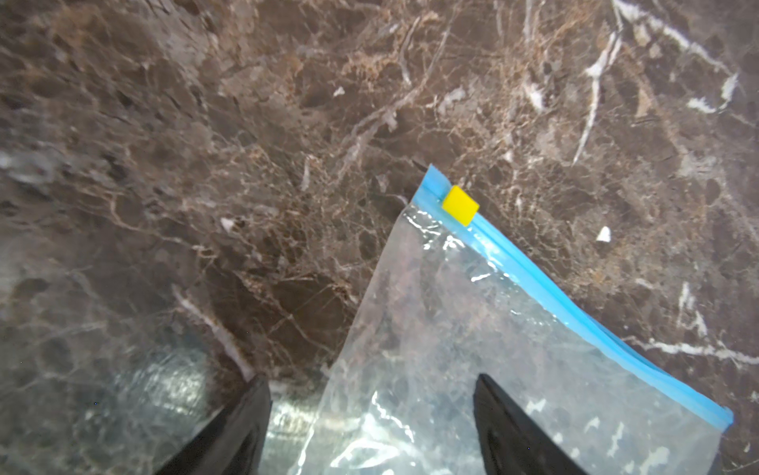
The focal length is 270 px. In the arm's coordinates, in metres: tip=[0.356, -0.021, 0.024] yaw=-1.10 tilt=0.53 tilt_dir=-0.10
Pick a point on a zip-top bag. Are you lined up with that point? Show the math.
Zip-top bag: pixel (493, 329)
Spot straight below the gripper: (355, 368)
Gap right in the image ~ 0.069 m
Gap up in the image ~ 0.008 m
Image right, in the arm's axes = (cos(yaw), sin(yaw)) = (cos(-1.10), sin(-1.10)) = (0.454, -0.891)
Image up, in the arm's axes = (-sin(yaw), cos(yaw)) = (0.891, 0.454)
Move = gap right * image right + gap up * image up = 0.069 * (0.454, -0.891) + 0.008 * (0.891, 0.454) = (0.038, -0.058) m
Goal = tip + move = (0.356, -0.021) + (0.038, -0.058) = (0.394, -0.079) m
Length of the move = sqrt(0.038**2 + (-0.058)**2) = 0.069 m
Lined up (within 0.02 m)? 0.069 >= 0.02, so no
